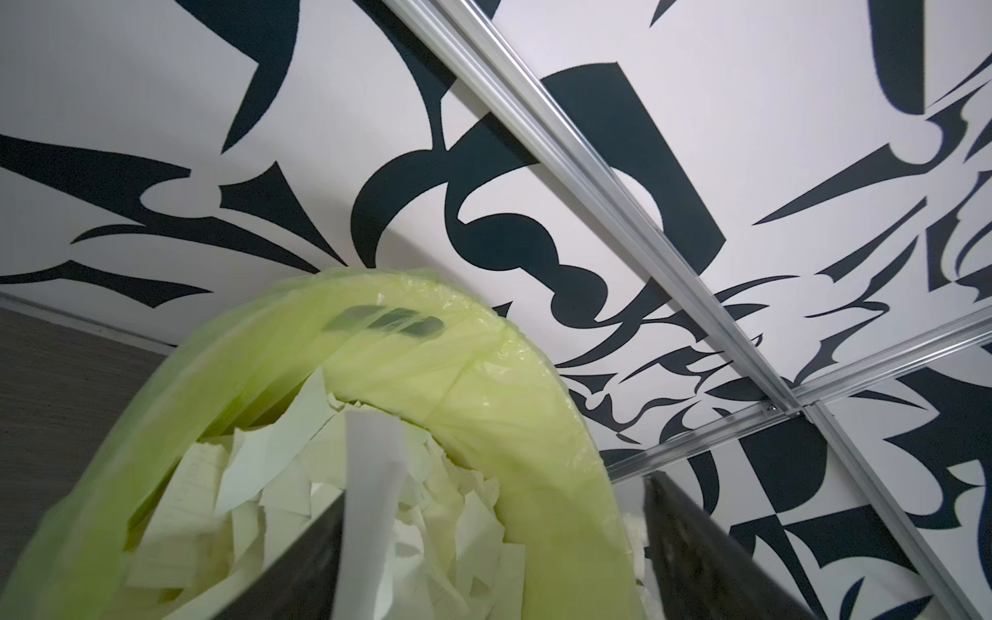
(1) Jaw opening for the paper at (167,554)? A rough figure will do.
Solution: 1 inch.
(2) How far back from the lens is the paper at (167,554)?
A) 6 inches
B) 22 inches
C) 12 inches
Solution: A
